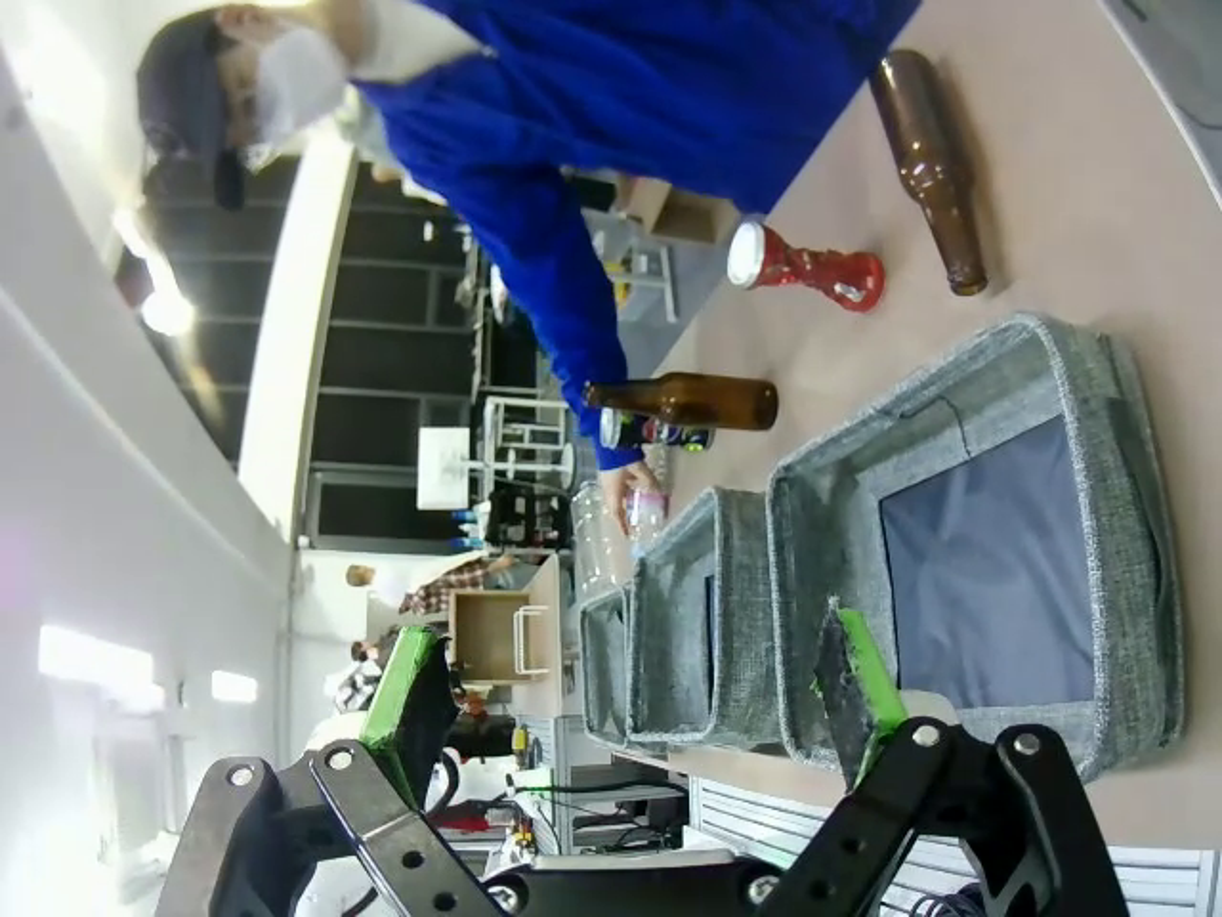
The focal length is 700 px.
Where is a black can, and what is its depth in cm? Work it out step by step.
Position in the image: (621, 434)
Opposite edges: (599, 426), (711, 440)
Apparent size = sqrt((711 - 599)^2 + (440 - 426)^2) = 113 px
Actual size: about 14.3 cm
Distance = focal length * actual size / apparent size = 700 * 14.3 / 113 = 88.6 cm
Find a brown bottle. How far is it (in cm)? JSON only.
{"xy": [927, 148], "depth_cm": 39.6}
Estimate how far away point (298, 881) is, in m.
0.093
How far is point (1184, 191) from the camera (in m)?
0.245
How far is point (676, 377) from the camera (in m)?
0.668
